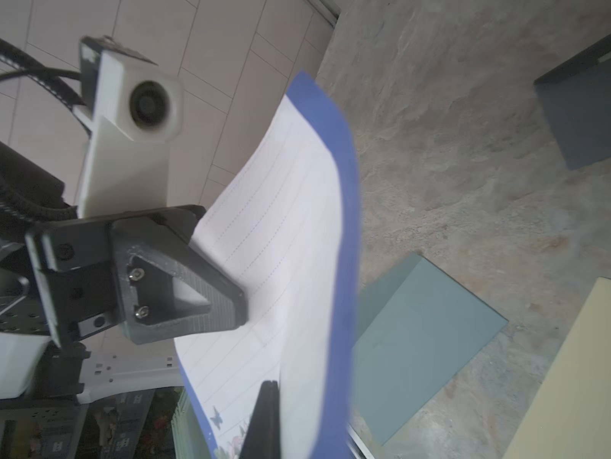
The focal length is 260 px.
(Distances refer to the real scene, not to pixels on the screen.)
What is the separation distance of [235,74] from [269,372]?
0.689 m

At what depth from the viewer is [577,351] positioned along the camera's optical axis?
0.259m

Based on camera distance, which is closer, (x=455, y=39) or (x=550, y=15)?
(x=550, y=15)

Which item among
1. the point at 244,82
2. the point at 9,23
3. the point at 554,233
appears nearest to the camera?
the point at 554,233

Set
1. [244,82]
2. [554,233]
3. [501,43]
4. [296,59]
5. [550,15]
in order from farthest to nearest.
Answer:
1. [296,59]
2. [244,82]
3. [501,43]
4. [550,15]
5. [554,233]

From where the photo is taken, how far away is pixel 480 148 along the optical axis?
36.5 cm

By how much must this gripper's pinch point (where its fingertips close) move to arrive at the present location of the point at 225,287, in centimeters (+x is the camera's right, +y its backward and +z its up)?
(-2.6, -2.0, 3.1)

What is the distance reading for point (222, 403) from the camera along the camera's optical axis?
12.6 cm

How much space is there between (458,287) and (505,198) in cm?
10.9

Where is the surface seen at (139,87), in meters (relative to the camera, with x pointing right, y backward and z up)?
(-0.079, -0.115, 0.062)

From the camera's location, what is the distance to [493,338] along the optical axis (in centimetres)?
30.2

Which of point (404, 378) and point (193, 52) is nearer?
point (404, 378)

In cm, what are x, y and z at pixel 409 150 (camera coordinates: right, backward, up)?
(16.2, -43.8, 11.5)

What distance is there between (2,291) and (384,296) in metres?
0.434

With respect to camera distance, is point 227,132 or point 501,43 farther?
point 227,132

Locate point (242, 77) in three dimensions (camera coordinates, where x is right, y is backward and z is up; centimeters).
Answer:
(-16.3, -64.6, 35.2)

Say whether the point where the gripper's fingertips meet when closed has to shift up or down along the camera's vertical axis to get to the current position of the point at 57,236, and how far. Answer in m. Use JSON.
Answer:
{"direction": "up", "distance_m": 0.053}

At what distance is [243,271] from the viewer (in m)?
0.114

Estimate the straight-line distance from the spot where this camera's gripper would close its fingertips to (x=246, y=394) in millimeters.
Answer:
36

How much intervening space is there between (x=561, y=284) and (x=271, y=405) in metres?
0.328

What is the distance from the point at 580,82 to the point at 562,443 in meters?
0.329

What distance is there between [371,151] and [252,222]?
16.83 inches

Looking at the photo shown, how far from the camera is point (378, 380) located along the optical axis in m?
0.378

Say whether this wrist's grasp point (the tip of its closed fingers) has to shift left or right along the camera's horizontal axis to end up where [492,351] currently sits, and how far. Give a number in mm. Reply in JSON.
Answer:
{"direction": "right", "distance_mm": 211}

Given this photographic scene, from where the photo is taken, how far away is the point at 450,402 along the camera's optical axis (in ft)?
1.026

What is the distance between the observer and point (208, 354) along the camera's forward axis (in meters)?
0.130

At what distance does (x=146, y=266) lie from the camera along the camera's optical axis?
0.413 feet
